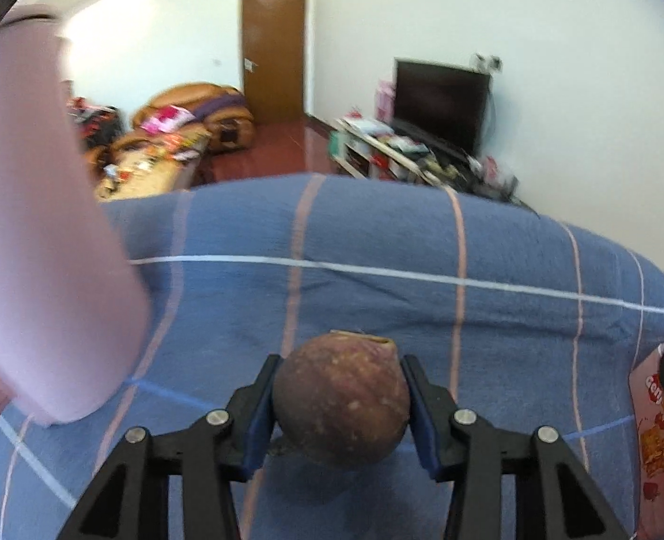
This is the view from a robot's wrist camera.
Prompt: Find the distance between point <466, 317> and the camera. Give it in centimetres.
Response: 14.6 cm, roughly.

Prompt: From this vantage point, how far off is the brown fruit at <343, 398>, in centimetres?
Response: The depth is 7.9 cm.

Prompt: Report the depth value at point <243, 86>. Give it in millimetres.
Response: I'd say 3205 mm.

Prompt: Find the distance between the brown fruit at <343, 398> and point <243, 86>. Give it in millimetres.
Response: Roughly 4190 mm.

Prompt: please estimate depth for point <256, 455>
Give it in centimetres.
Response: I'd say 7.2 cm.

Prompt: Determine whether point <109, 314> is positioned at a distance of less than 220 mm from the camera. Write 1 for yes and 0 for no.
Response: 1

